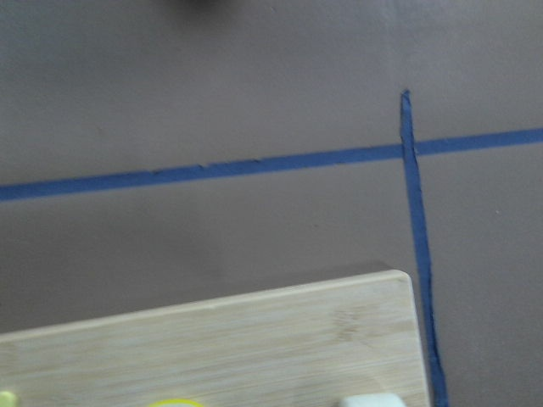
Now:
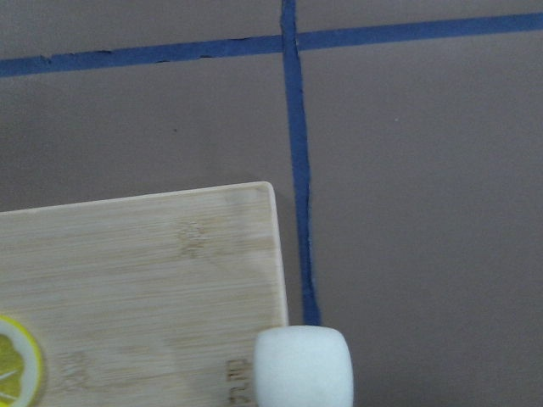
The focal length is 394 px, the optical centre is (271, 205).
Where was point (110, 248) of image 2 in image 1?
[279, 335]
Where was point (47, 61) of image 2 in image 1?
[204, 169]
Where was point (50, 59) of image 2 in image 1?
[206, 168]
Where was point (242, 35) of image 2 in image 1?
[368, 143]
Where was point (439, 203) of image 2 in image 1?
[534, 280]
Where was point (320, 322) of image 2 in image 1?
[445, 383]
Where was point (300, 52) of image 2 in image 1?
[418, 158]
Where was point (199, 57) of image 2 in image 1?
[334, 163]
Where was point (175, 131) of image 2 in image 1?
[317, 227]
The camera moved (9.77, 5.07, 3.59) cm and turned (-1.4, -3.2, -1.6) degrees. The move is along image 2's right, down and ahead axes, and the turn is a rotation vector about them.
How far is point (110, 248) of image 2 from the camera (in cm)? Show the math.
In image 1: (279, 335)
Lens distortion: small
Corrected for the turn = (279, 335) rotated by (1.4, 3.2, 1.6) degrees = (297, 325)
Disparity in x = 297 - 110 = 187 px
Pixels from centre = 297 - 271 = 26 px
Depth = (focal length · move right - pixels from centre · move ahead) / disparity = (394 · 9.77 - 26 · 3.59) / 187 = (3849.38 - 93.34) / 187 = 3756.04 / 187 = 20.1 cm
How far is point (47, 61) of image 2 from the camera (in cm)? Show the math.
In image 1: (204, 169)
Lens distortion: small
Corrected for the turn = (204, 169) rotated by (1.4, 3.2, 1.6) degrees = (227, 158)
Disparity in x = 227 - 47 = 180 px
Pixels from centre = 227 - 271 = -44 px
Depth = (focal length · move right - pixels from centre · move ahead) / disparity = (394 · 9.77 - (-44) · 3.59) / 180 = (3849.38 - (-157.96)) / 180 = 4007.34 / 180 = 22.3 cm
